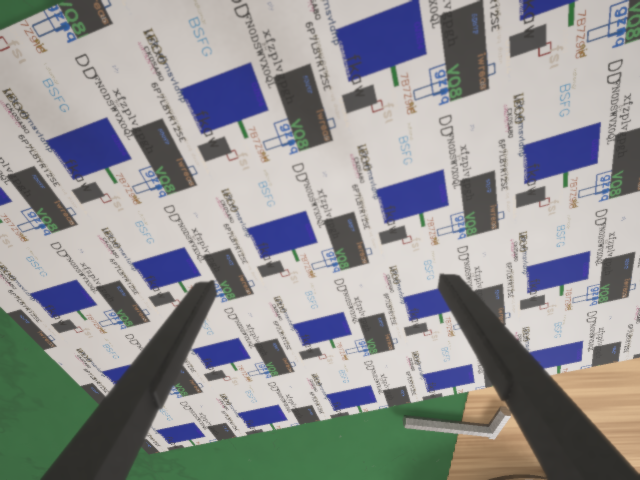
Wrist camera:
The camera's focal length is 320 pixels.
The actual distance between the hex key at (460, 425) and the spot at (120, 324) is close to nineteen centimetres.
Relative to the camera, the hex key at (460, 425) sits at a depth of eighteen centimetres.
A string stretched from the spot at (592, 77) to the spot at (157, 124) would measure fourteen centimetres.
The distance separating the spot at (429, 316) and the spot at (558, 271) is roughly six centimetres.
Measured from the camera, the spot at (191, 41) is ten centimetres away.
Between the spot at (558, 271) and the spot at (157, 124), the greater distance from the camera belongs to the spot at (558, 271).
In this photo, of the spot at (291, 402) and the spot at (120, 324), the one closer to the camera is the spot at (120, 324).
